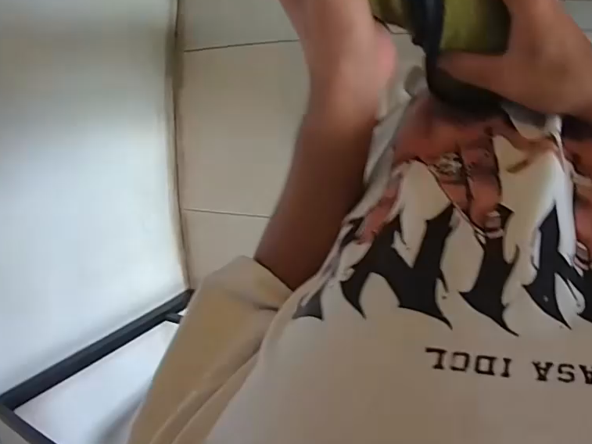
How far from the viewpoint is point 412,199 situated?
262 millimetres

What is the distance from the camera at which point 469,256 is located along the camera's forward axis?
215 mm

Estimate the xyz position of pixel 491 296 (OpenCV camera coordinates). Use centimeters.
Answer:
(8.4, 3.5, 19.7)

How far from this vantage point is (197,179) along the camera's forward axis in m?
1.855

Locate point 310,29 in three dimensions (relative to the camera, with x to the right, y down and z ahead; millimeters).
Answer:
(5, -113, 269)

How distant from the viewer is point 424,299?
0.205 m

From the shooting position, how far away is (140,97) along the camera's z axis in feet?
4.647

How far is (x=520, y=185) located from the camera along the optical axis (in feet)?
0.785

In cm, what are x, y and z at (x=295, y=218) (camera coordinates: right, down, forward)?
(0.0, -0.3, 35.7)

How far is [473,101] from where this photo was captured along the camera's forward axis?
12.88 inches

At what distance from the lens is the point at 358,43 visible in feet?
0.869

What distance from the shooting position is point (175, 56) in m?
1.792
